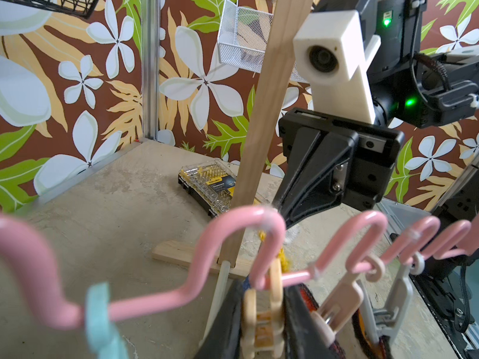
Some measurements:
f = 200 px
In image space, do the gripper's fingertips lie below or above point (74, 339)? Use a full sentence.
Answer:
The gripper's fingertips appear above point (74, 339) in the image.
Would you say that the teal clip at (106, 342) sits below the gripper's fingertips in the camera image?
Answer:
Yes.
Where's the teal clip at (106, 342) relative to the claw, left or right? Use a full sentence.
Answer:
In the photo, the teal clip at (106, 342) is found to the left of the gripper.
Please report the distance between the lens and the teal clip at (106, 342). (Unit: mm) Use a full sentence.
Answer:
Relative to the camera, the teal clip at (106, 342) sits at a depth of 49 mm.
